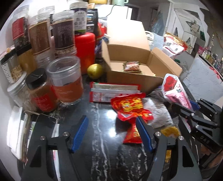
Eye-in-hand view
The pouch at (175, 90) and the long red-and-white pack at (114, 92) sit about 14.7 cm from each other.
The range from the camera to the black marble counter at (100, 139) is 17.0 cm.
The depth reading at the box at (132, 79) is 21.1 cm.
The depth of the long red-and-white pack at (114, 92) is 22.1 cm.
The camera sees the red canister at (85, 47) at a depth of 23.6 cm.
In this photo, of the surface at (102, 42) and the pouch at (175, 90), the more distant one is the surface at (102, 42).
